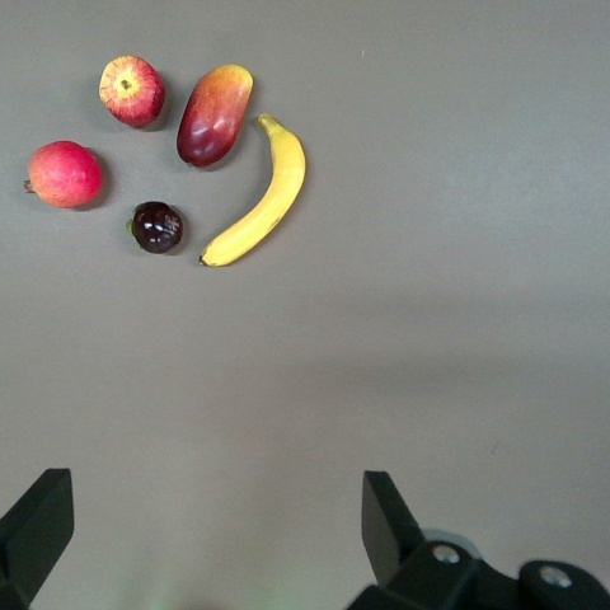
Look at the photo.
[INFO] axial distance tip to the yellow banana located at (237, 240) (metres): 0.425
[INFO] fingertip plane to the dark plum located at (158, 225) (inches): 16.2
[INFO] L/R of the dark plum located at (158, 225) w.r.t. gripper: left
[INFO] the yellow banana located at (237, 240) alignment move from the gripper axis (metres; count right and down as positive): [-0.003, -0.107]
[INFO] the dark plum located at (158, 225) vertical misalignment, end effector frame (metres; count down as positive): -0.124
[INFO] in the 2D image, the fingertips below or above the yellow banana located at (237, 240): below
